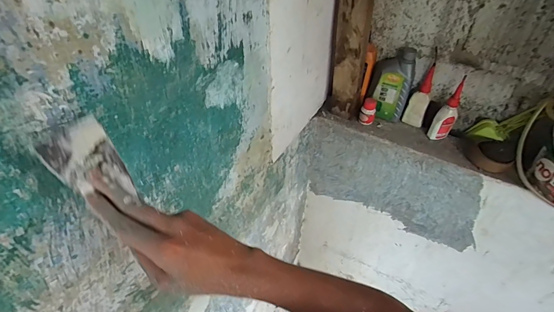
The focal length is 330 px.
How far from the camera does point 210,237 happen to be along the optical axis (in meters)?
0.320

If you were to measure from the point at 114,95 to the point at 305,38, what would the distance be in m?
0.480

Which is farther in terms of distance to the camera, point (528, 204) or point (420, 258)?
point (420, 258)

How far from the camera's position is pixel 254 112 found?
2.169 ft

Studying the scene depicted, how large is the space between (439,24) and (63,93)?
0.824 m

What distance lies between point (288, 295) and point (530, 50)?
2.572ft

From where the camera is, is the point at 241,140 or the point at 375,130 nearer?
the point at 241,140

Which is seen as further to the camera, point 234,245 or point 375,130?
point 375,130

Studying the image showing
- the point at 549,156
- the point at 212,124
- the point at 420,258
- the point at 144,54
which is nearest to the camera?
the point at 144,54

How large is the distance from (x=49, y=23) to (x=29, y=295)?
0.288 metres

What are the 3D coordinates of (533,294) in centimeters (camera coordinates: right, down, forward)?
(74.4, 40.1, 96.4)

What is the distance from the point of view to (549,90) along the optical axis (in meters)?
0.800

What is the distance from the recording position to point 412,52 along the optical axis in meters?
0.889

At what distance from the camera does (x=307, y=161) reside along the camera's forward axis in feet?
3.588

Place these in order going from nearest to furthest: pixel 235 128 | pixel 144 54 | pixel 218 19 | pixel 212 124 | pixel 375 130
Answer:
pixel 144 54 → pixel 218 19 → pixel 212 124 → pixel 235 128 → pixel 375 130

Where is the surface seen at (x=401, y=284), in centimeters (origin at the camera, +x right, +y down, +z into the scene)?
(47.7, 49.0, 126.8)

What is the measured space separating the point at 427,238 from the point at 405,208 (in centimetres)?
12.8

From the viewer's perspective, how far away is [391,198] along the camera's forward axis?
1.041 m

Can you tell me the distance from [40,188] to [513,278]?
3.871 ft

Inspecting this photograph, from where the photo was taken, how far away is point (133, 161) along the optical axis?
0.428 m

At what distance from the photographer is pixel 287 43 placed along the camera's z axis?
669 millimetres

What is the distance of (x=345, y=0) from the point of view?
29.69 inches

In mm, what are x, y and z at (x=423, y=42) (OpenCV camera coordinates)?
(379, -294, 860)
